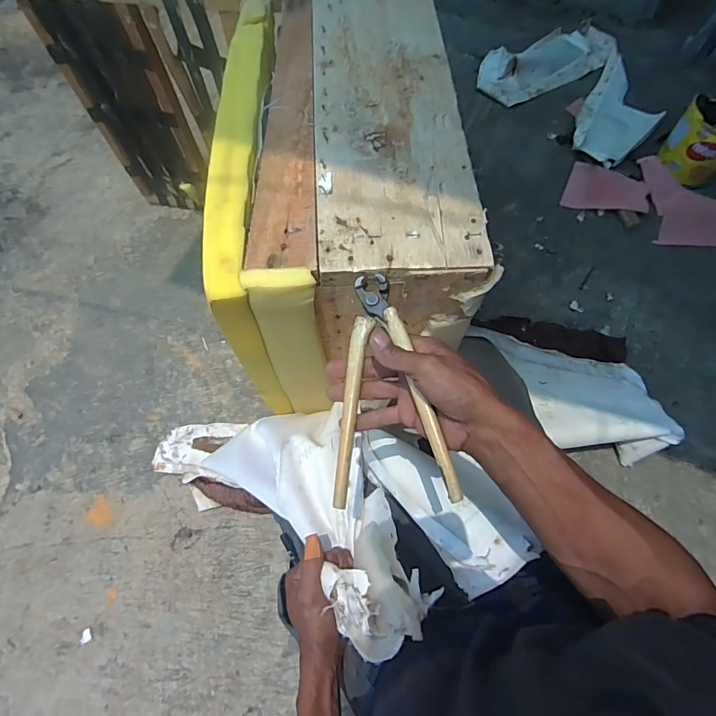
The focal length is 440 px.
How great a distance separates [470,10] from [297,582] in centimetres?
163.4

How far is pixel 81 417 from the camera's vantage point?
34.18 inches

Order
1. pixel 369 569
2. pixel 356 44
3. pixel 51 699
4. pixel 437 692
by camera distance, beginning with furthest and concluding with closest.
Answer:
pixel 51 699
pixel 356 44
pixel 369 569
pixel 437 692

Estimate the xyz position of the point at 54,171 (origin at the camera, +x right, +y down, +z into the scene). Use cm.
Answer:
(-80.2, -49.4, 111.8)

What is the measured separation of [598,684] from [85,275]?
3.752ft

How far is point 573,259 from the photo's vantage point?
1028mm

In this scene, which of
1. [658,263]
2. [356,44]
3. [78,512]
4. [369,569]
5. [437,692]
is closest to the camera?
[437,692]

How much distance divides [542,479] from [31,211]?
4.238ft

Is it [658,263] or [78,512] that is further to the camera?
[658,263]

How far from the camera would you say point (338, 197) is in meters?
0.463

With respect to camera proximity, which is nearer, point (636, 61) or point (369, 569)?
point (369, 569)

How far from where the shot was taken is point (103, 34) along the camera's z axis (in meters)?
0.697

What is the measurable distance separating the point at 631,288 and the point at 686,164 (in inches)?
14.05

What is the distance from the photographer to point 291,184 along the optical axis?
472 mm

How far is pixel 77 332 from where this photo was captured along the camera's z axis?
95.0 cm

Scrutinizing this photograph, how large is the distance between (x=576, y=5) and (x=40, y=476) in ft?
6.153

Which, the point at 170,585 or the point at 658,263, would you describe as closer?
the point at 170,585

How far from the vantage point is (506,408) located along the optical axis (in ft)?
1.204

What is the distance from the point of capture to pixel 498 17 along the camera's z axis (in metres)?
1.345

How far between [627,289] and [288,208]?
2.838ft

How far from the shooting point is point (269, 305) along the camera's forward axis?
44.2 centimetres

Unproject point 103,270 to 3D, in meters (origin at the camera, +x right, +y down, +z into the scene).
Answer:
(-0.603, -0.207, 1.011)

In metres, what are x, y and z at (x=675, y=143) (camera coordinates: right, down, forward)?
(0.761, -0.516, 1.057)
